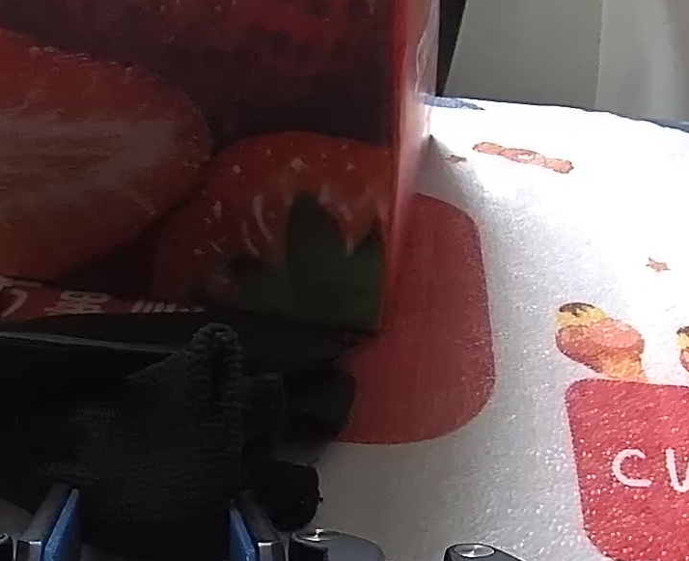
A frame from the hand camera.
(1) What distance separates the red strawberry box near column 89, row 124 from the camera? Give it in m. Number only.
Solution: 0.231
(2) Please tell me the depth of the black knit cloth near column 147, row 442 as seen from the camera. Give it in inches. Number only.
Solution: 5.7
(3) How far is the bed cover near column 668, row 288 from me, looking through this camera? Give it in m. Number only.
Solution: 0.290
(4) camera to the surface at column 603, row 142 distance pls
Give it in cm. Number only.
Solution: 44.1
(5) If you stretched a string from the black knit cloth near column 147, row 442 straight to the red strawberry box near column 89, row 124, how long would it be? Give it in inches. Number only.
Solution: 5.2
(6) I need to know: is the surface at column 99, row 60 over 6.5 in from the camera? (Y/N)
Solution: Y
